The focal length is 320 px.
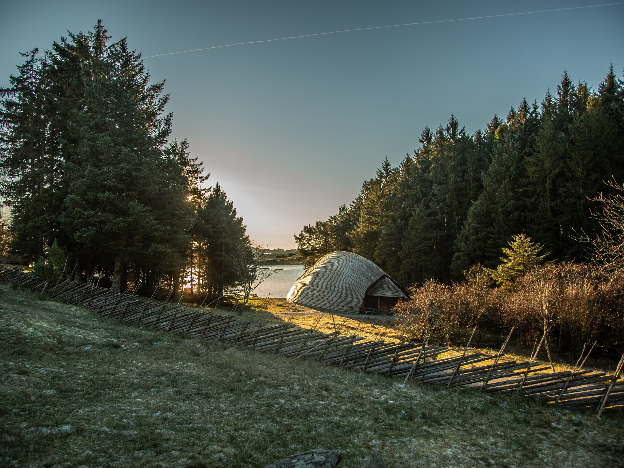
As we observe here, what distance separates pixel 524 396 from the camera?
665cm

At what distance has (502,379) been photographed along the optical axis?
925 cm

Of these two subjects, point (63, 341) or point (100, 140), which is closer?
point (63, 341)

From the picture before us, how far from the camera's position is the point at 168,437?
3.80 metres

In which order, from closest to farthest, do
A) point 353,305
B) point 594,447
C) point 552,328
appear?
1. point 594,447
2. point 552,328
3. point 353,305

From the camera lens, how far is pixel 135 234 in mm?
17737

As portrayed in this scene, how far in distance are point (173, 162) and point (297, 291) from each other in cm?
1511

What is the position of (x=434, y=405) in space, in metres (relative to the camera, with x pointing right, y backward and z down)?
(2.30, -6.06, 3.24)

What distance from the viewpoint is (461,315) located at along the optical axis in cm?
1568

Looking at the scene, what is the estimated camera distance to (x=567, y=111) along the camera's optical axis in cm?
3572

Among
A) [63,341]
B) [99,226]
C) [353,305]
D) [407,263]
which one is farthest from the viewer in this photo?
[407,263]

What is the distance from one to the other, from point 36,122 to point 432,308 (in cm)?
2753

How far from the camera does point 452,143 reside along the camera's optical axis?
1526 inches

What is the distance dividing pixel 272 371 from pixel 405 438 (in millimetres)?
3467

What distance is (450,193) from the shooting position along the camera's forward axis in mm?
36511

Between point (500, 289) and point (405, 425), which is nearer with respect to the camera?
point (405, 425)

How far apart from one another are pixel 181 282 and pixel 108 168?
11896 mm

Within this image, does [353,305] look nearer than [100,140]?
No

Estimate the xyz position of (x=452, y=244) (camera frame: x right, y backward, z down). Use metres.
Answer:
(15.43, -35.63, 1.14)

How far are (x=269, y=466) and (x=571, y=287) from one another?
14039 mm

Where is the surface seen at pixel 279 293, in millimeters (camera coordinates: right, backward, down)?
(-4597, -43678, 8331)

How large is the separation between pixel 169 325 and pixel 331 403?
739 cm

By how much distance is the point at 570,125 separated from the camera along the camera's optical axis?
30.3m
